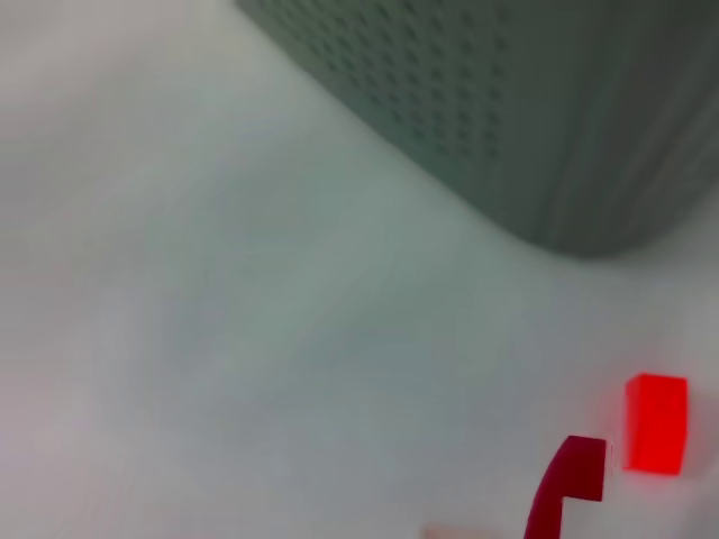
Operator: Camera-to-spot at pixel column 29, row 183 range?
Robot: 31.6 centimetres
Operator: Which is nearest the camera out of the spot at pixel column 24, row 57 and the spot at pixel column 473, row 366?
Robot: the spot at pixel column 473, row 366
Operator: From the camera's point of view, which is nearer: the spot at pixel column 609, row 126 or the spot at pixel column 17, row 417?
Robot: the spot at pixel column 609, row 126
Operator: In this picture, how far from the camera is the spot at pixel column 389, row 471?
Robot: 25.7 centimetres
